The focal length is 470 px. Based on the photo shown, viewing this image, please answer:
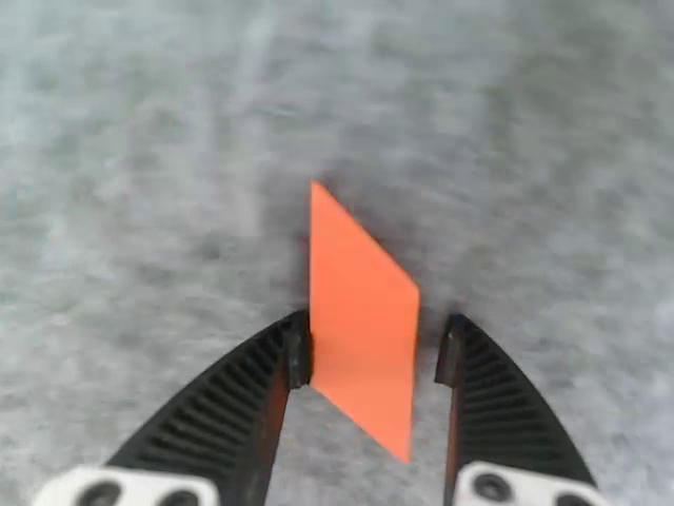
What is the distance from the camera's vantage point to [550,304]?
0.122 meters

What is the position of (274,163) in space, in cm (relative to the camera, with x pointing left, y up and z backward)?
(1.6, 2.0, -10.6)

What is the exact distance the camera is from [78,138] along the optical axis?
0.104 meters

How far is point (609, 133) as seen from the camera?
0.349ft

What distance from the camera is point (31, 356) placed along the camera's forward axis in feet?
0.400

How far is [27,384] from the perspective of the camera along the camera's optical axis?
0.125 m

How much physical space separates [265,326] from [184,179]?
4.1 cm

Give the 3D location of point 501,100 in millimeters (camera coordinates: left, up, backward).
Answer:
(-33, 33, -103)

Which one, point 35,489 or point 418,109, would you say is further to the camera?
point 35,489

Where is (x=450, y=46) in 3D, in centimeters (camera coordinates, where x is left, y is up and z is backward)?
(-2.1, 4.3, -9.9)

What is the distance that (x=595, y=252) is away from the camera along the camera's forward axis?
0.383 feet

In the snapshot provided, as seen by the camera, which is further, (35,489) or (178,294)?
(35,489)

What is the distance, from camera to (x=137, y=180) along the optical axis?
10.7 cm

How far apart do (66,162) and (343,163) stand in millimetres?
61

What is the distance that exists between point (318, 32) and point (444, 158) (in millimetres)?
38

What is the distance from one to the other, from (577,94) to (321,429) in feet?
0.344

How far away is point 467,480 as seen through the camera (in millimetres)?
74

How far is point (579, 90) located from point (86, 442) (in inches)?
6.03

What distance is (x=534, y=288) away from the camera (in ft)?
0.393

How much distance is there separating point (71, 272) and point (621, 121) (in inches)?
5.19
